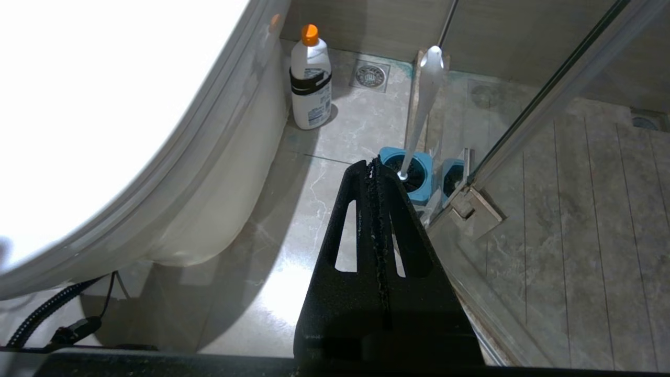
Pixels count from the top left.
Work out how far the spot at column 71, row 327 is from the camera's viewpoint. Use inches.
19.0 in
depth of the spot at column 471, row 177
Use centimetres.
39.7 cm
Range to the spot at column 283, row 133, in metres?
0.793 m
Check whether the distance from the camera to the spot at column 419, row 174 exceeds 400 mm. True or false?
true
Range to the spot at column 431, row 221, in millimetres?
546 mm
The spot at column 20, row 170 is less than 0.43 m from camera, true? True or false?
true
